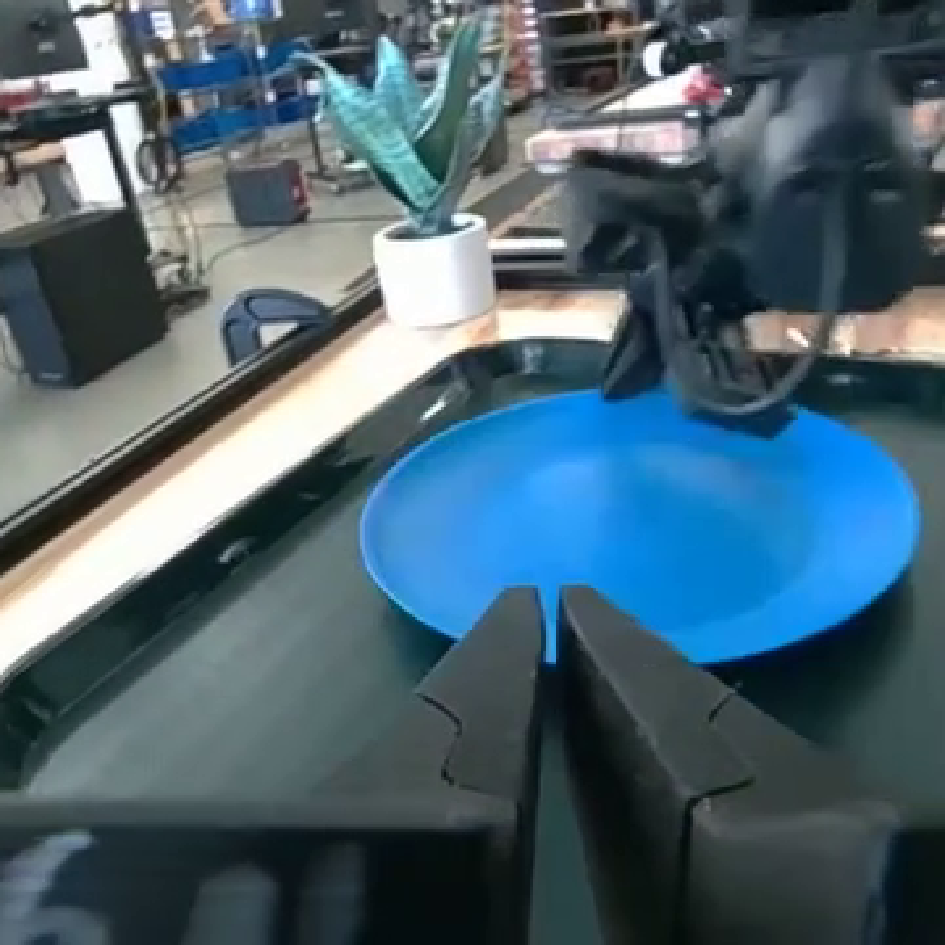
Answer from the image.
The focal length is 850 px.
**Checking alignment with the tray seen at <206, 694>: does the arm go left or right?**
From what I can see, left.

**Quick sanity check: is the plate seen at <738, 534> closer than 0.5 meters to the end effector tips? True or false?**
True.

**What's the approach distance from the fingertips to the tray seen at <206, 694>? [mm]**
The tray seen at <206, 694> is 193 millimeters ahead.

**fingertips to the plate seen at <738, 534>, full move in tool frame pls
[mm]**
The gripper should go 107 millimeters to the right, 100 millimeters down and 260 millimeters forward.

